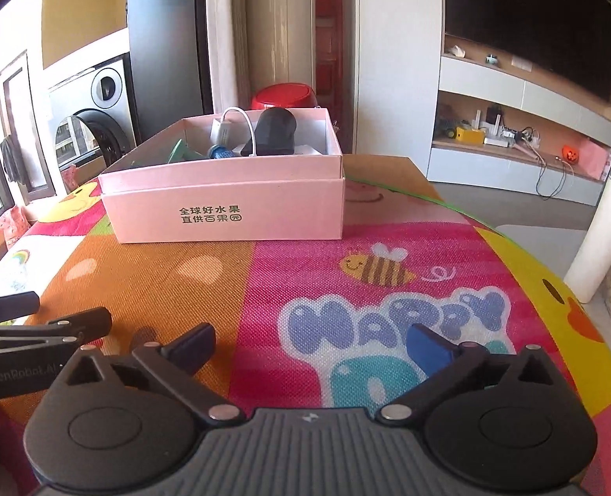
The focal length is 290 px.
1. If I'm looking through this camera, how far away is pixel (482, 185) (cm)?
153.1
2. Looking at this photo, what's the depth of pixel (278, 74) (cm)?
115.6
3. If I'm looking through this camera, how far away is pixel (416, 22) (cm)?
103.6
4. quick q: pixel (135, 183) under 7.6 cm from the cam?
Nope.
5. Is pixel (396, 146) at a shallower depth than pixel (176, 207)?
Nope.
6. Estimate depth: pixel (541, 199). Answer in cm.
148.8
